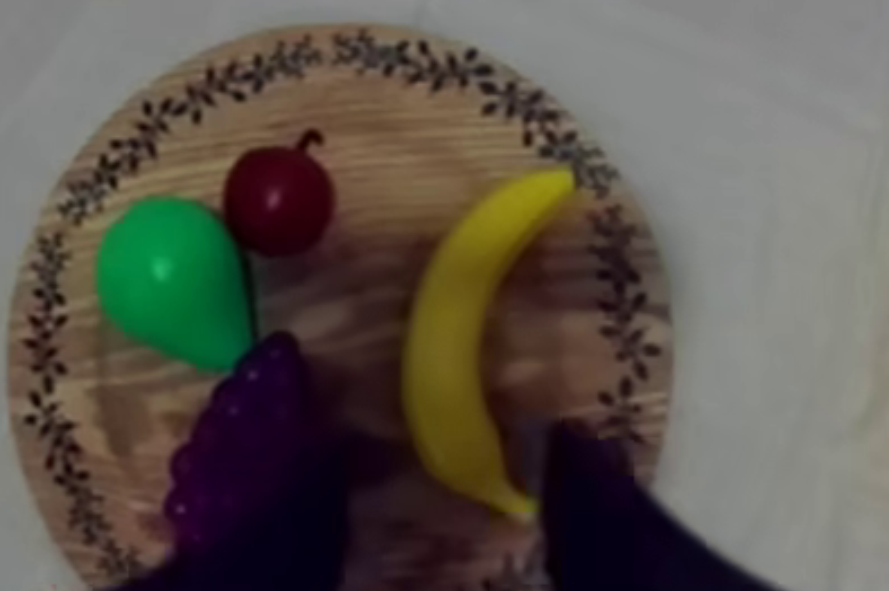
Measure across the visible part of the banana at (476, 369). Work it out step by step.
Real size ≈ 12.4 cm
Edges: (461, 493), (499, 189)
Size in the image = √((499 - 461)² + (493 - 189)²) = 306 px
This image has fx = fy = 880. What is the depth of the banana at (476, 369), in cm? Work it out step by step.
Depth = focal length · real size / size in the image = 880 · 12.4 / 306 = 35.7 cm
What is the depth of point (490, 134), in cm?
38.7
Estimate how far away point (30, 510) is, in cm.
37.0
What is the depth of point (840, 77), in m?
0.402
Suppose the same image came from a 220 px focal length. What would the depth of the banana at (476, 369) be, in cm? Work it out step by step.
Depth = focal length · real size / size in the image = 220 · 12.4 / 306 = 8.9 cm
